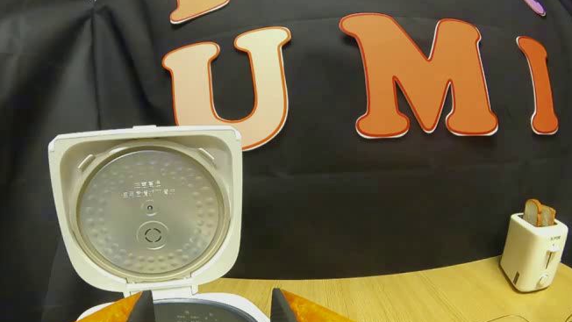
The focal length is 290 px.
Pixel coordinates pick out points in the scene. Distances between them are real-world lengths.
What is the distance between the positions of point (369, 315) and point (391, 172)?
0.351 metres

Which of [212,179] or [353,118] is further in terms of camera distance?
[353,118]

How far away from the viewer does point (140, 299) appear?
0.375 ft

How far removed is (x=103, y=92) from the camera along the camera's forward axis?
0.791m

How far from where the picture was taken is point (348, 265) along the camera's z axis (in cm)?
66.5

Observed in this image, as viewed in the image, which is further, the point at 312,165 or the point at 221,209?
the point at 312,165

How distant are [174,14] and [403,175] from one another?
810mm

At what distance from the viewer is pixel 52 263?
517mm

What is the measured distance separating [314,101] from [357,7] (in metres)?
0.304

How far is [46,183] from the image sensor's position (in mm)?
564

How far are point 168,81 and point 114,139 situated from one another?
0.518m

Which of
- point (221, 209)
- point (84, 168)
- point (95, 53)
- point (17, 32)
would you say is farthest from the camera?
point (95, 53)

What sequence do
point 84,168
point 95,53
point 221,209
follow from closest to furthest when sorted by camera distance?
point 84,168 < point 221,209 < point 95,53

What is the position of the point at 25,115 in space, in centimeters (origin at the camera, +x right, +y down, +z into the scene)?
(-69.9, -16.5, 51.8)

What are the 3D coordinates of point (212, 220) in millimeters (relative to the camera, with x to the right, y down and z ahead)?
(-99, 94, 369)

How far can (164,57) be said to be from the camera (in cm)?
70.7

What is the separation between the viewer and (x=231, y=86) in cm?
65.8

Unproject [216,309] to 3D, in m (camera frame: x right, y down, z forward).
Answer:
(-0.084, 0.233, 0.329)

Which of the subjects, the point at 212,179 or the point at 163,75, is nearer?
the point at 212,179

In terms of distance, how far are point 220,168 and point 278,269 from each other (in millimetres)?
464

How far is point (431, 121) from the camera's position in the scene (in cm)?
57.3

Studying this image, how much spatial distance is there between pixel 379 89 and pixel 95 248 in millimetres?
632

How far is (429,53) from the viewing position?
1.815 feet
